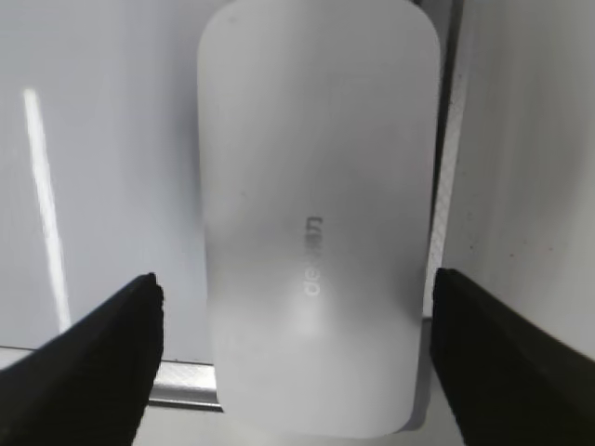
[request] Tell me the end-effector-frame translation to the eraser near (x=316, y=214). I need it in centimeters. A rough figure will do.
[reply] 1 cm right / 2 cm up / 1 cm forward
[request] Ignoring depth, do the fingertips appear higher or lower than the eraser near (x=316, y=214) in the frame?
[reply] lower
